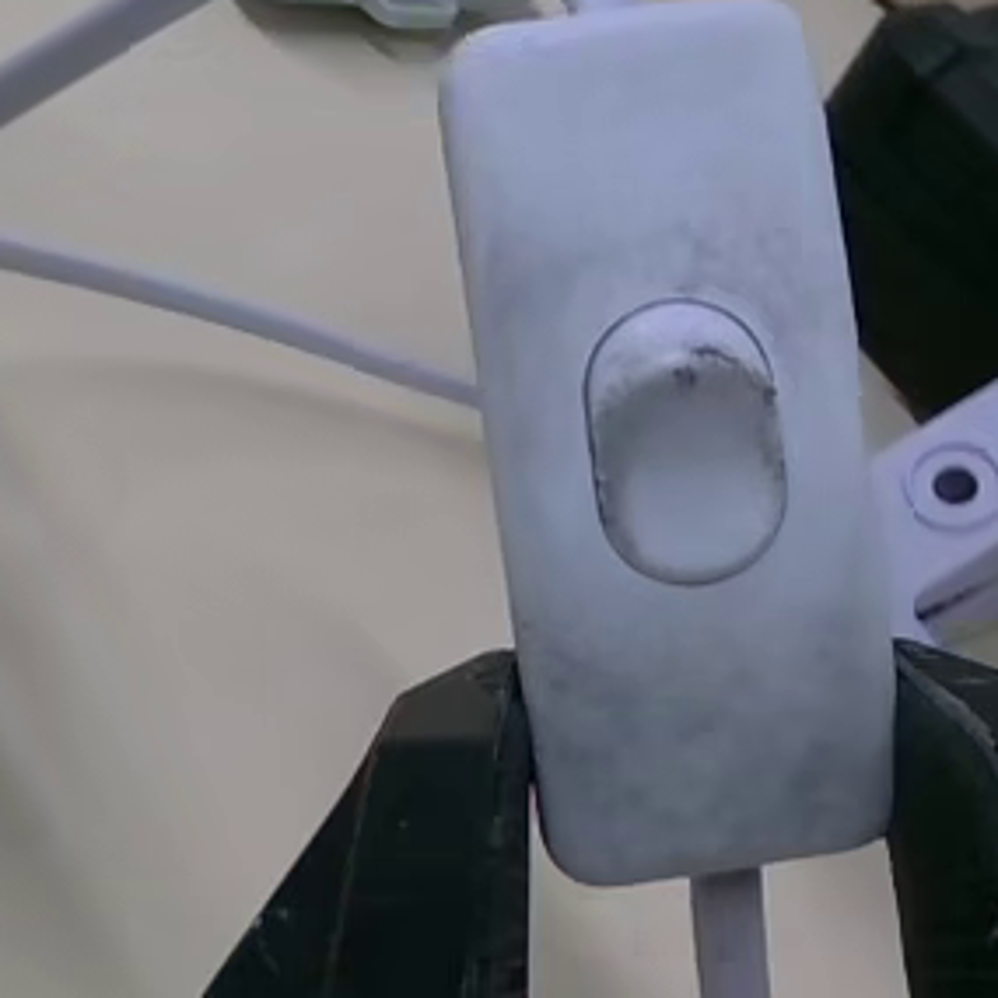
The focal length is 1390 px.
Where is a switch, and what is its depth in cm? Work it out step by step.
Location: (684, 404)
Edges: (669, 301), (702, 583)
Size in the image = √((702 - 669)² + (583 - 301)²) = 284 px
True size ≈ 1.8 cm
Depth = focal length × true size / size in the image = 1390 × 1.8 / 284 = 8.8 cm
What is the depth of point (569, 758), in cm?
8.9
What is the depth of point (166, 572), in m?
0.222
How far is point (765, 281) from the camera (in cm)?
8.6
